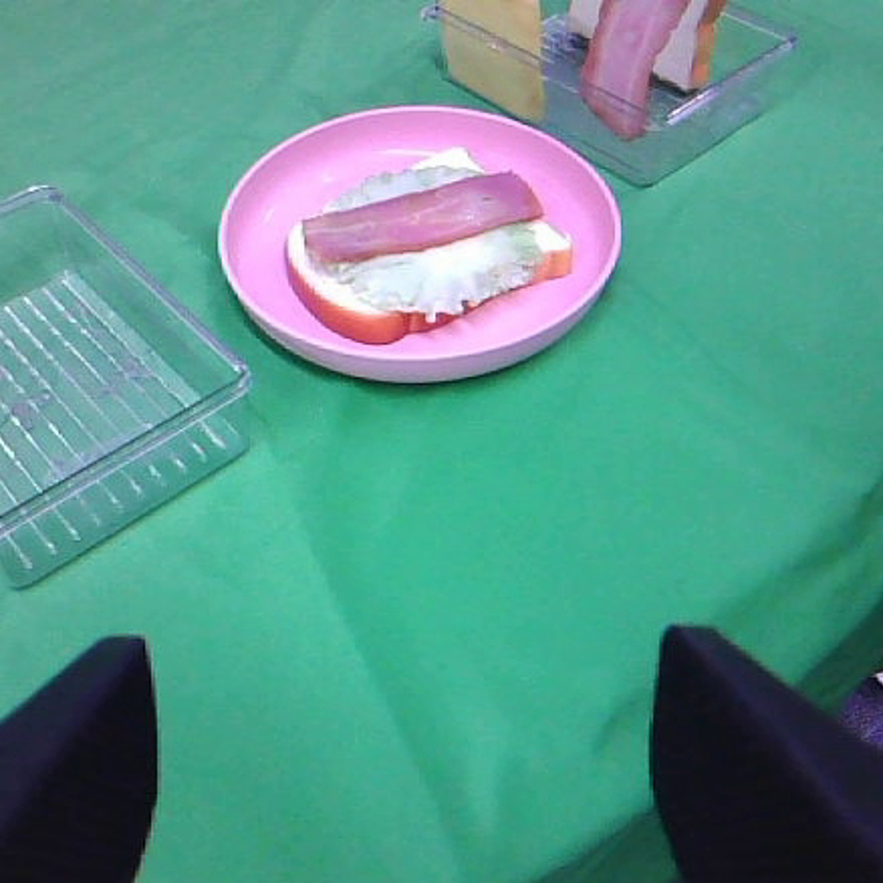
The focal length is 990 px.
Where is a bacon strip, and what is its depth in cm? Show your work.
Location: (436, 216)
Edge pixels: (306, 248), (533, 191)
Apparent size = √((533 − 306)² + (248 − 191)²) = 234 px
Actual size ≈ 12.8 cm
Distance = focal length × actual size ÷ apparent size = 990 × 12.8 ÷ 234 = 54.2 cm
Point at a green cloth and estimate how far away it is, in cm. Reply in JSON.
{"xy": [781, 444], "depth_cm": 46.0}
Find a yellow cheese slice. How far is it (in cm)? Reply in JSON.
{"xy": [494, 71], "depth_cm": 62.7}
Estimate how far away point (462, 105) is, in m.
0.65
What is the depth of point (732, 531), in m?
0.43
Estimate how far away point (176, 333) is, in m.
0.47
